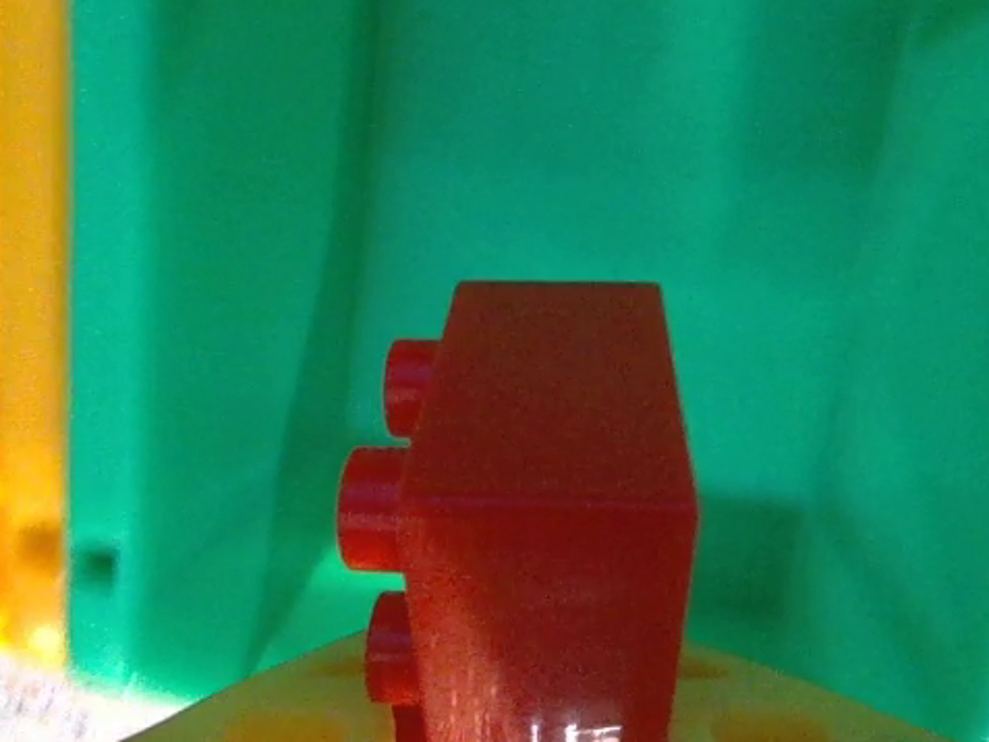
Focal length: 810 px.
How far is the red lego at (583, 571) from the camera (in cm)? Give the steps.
True size ≈ 2.0 cm
Edges: (401, 571), (689, 571)
Size in pixels = 689 - 401 = 288 px
Distance = focal length * true size / size in pixels = 810 * 2.0 / 288 = 5.6 cm
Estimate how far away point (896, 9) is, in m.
0.14
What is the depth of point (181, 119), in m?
0.10
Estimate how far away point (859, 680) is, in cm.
12.7
